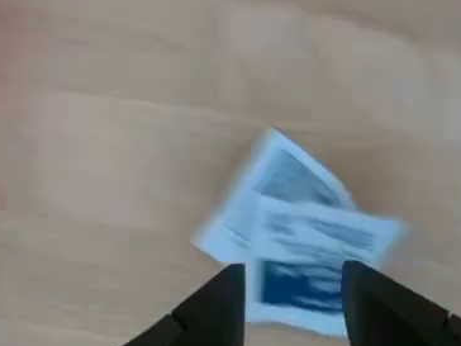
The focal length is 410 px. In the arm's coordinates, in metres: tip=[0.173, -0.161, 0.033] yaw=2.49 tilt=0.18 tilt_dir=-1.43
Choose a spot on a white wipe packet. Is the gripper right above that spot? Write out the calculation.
White wipe packet: pixel (310, 236)
Going straight down, the gripper lands at: (294, 246)
Gap right in the picture ≈ 0.006 m
Gap up in the picture ≈ 0.003 m
Picture right, in the arm's axes = (cos(yaw), sin(yaw)) = (cos(2.49), sin(2.49)) = (-0.795, 0.606)
Picture up, in the arm's axes = (-sin(yaw), cos(yaw)) = (-0.606, -0.795)
Move = gap right × picture right + gap up × picture up = 0.006 × (-0.795, 0.606) + 0.003 × (-0.606, -0.795) = (-0.007, 0.001) m
Goal = tip + move = (0.173, -0.161) + (-0.007, 0.001) = (0.166, -0.160) m
Distance to move = √((-0.007)² + 0.001²) = 0.007 m
Lined up (within 0.02 m)? 0.007 < 0.02, so yes
